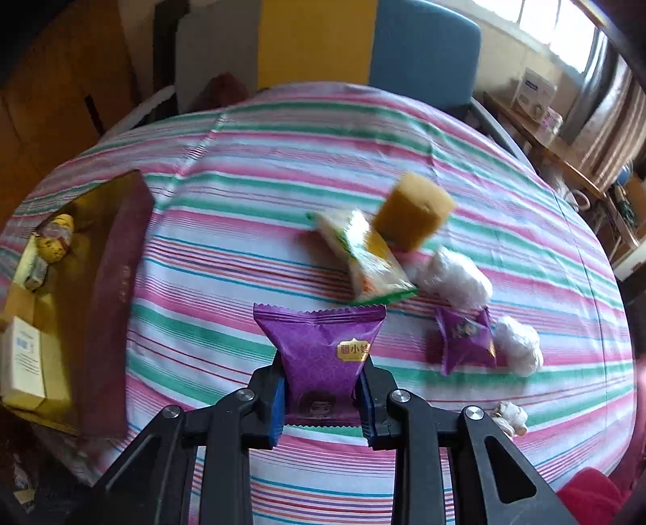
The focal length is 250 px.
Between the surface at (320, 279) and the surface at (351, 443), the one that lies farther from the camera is the surface at (320, 279).
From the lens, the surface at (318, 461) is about 135 mm away.
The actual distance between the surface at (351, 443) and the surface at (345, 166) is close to 287 mm.
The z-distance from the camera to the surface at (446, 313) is 179 mm.
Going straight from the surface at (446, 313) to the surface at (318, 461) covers 146 mm.
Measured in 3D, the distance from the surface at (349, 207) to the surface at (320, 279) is 92 mm.
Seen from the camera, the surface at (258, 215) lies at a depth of 236 mm.
